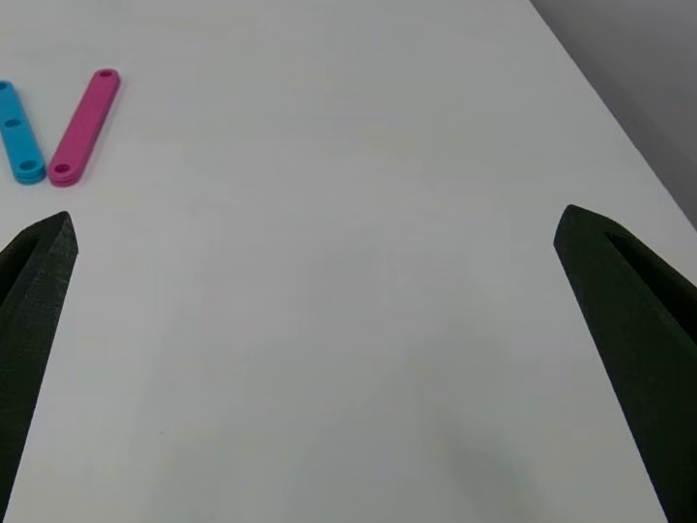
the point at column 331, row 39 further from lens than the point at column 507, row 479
yes
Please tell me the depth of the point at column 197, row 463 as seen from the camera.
~9.0in
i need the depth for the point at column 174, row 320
~10.9in
